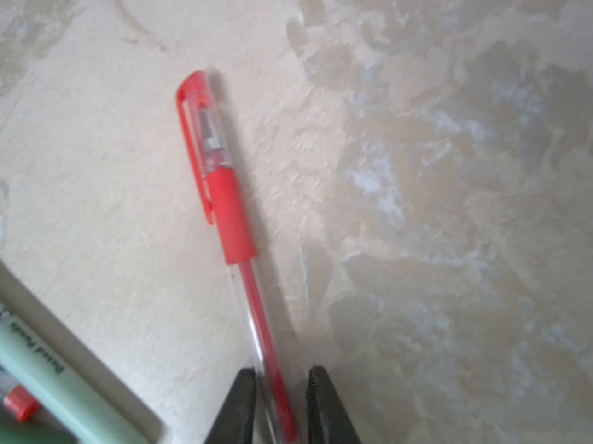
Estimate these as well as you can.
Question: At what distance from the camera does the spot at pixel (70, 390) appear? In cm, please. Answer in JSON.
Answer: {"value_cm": 10}

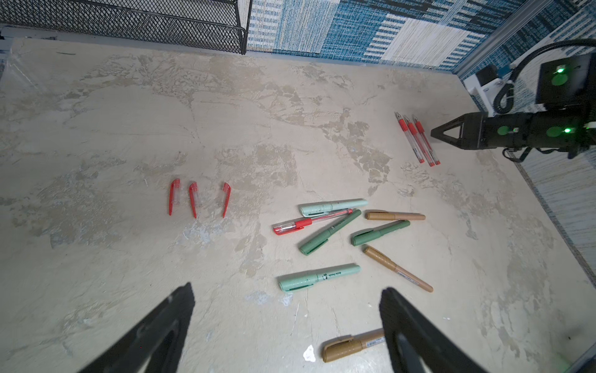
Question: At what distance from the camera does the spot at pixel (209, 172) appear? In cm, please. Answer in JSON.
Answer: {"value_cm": 34}

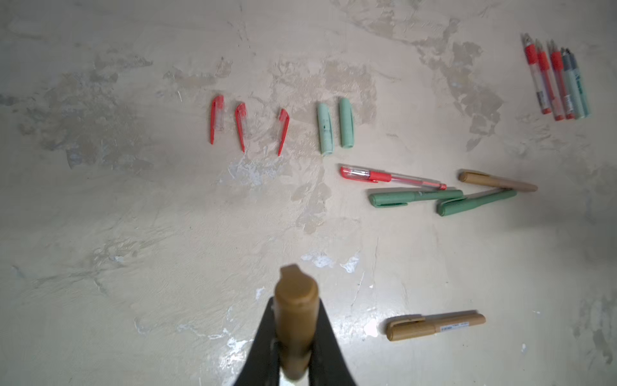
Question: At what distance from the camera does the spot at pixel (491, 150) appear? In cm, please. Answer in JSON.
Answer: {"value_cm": 32}

